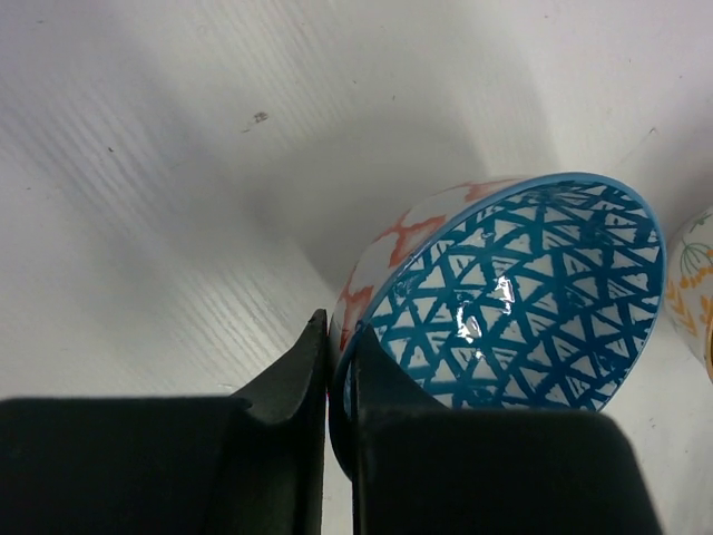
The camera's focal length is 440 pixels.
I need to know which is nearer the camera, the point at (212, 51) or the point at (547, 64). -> The point at (212, 51) is closest.
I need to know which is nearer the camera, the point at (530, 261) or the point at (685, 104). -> The point at (530, 261) is closest.
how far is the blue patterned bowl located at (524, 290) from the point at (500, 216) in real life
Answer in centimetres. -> Best guess: 3.2 cm.
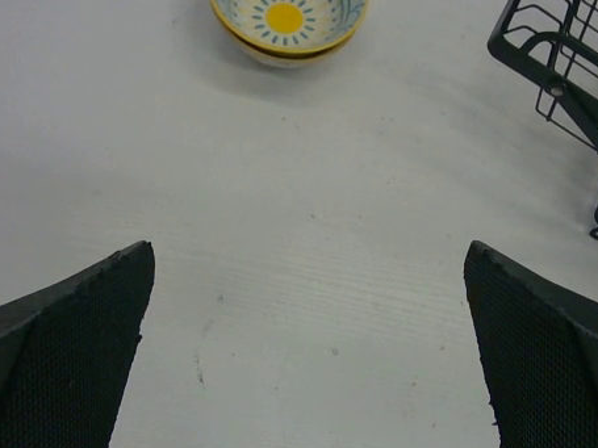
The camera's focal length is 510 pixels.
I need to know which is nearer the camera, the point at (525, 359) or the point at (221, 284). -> The point at (525, 359) is closest.
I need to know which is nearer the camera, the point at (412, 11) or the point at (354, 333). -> The point at (354, 333) is closest.
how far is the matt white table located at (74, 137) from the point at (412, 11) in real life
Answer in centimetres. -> Best guess: 32.2 cm.
